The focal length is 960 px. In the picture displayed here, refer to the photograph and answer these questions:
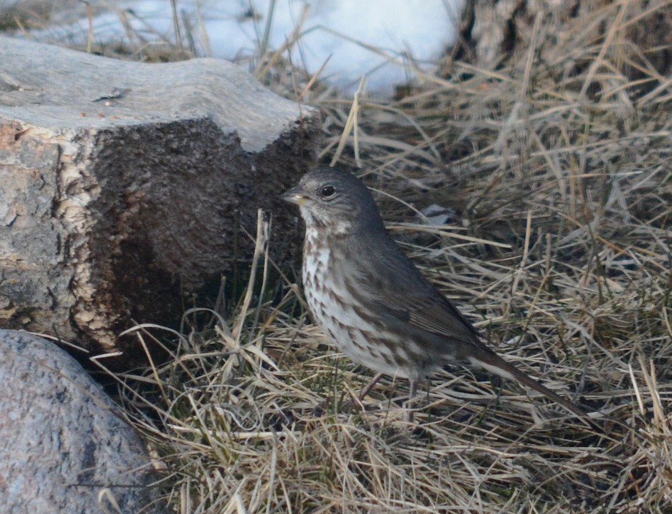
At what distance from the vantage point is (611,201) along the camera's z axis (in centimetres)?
464

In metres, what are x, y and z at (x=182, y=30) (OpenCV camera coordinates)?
(-1.00, -1.48, 6.40)

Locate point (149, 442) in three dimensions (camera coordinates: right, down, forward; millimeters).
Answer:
(-653, 648, 3394)

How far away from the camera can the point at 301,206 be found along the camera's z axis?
3.96 meters

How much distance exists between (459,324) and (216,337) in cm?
98

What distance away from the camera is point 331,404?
3588mm

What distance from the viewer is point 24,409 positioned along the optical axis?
3153 mm

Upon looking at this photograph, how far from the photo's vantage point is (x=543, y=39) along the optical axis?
5.85 meters

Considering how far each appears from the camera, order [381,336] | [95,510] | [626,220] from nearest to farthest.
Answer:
[95,510], [381,336], [626,220]

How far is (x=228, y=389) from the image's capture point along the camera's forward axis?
12.1 feet

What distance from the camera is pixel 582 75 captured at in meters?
5.52

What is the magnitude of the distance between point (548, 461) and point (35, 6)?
192 inches

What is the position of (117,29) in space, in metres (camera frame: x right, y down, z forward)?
(-1.43, -1.49, 6.44)

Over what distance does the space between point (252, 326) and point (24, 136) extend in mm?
1198

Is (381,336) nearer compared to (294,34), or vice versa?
(381,336)

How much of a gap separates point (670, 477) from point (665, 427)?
19 cm

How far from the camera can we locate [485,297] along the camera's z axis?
4.29 m

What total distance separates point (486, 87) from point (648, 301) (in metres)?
2.19

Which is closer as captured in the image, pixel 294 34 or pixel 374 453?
pixel 374 453

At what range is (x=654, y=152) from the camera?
5.05m

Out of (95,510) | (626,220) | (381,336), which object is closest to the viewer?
(95,510)

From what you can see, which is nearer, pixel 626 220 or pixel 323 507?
pixel 323 507

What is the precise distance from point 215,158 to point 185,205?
0.23 meters
